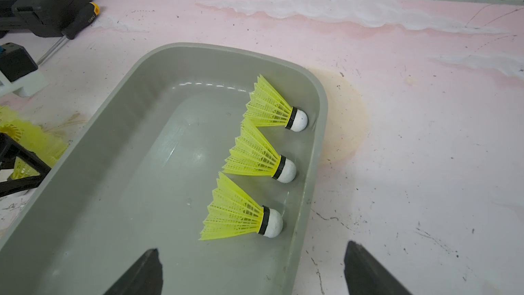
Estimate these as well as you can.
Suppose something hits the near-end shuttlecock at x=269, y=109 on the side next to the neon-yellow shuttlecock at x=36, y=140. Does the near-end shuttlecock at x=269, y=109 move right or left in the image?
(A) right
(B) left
A
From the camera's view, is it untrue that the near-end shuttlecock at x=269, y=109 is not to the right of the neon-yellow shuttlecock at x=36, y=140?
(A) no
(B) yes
B
